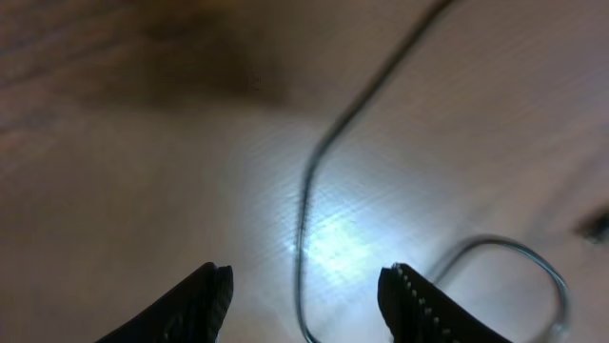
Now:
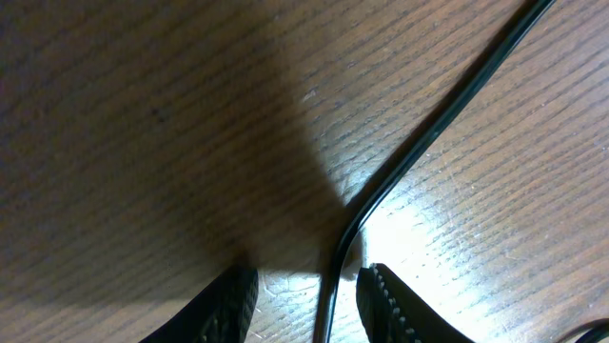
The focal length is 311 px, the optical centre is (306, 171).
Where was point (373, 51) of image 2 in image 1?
[326, 70]
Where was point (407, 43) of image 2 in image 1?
[343, 66]
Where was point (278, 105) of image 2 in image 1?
[279, 95]
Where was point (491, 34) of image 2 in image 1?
[387, 61]
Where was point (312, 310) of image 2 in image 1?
[298, 212]
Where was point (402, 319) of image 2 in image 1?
on the gripper
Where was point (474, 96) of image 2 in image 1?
[381, 92]
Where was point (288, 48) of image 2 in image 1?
[284, 68]
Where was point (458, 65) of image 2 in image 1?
[370, 76]
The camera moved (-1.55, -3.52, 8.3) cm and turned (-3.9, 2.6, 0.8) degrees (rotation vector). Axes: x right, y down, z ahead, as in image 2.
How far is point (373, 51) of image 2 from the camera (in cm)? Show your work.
In image 1: (326, 70)
Lens distortion: small
With the camera's turn undone = (326, 70) rotated by (3.9, -2.6, -0.8) degrees = (311, 46)
Disparity in x = 311 - 373 = -62 px
Pixels from centre = 311 - 306 = 5 px
Depth = (focal length * move right - pixels from centre * move ahead) / disparity = (311 * (-1.55) - 5 * 8.3) / (-62) = (-482.05 - 41.5) / (-62) = -523.55 / (-62) = 8.4 cm
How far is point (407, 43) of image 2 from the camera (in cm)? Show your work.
In image 1: (343, 66)
Lens distortion: small
With the camera's turn undone = (343, 66) rotated by (3.9, -2.6, -0.8) degrees = (328, 42)
Disparity in x = 328 - 407 = -79 px
Pixels from centre = 328 - 306 = 22 px
Depth = (focal length * move right - pixels from centre * move ahead) / disparity = (311 * (-1.55) - 22 * 8.3) / (-79) = (-482.05 - 182.6) / (-79) = -664.65 / (-79) = 8.4 cm
